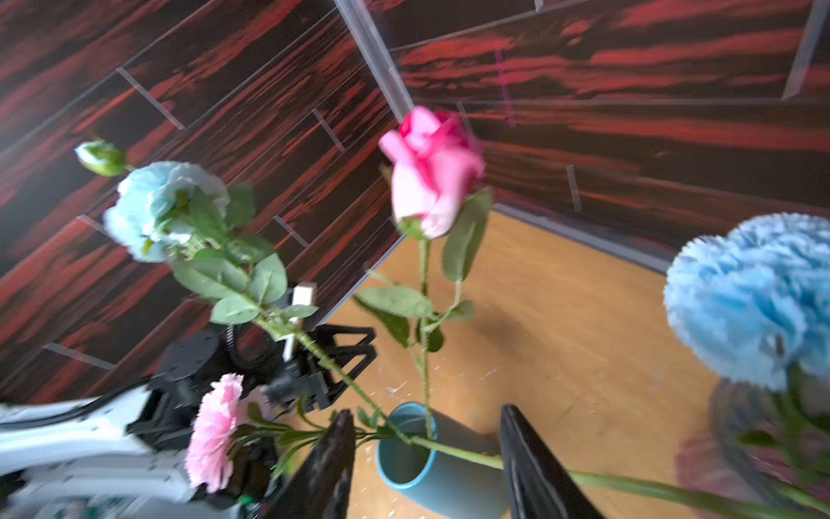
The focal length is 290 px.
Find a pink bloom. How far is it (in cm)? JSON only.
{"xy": [433, 152], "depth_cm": 13.4}
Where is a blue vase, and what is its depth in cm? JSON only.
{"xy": [456, 487], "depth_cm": 29.3}
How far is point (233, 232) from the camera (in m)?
0.272
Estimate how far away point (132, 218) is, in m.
0.247
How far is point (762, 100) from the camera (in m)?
0.266
